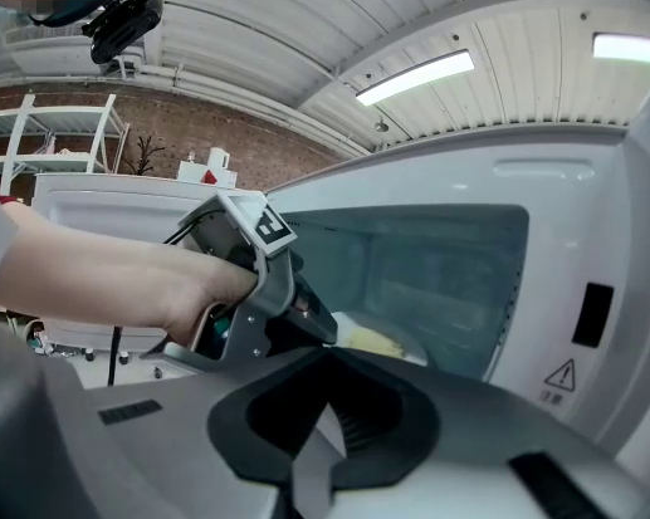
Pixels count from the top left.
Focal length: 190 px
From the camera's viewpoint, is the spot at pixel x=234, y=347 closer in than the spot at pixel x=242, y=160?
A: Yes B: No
A
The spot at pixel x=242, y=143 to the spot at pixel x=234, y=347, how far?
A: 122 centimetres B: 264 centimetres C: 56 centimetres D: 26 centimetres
B
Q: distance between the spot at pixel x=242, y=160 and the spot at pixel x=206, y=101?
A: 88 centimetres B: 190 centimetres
A
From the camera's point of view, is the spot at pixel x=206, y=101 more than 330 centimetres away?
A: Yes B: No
B
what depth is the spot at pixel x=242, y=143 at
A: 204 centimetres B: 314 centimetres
A
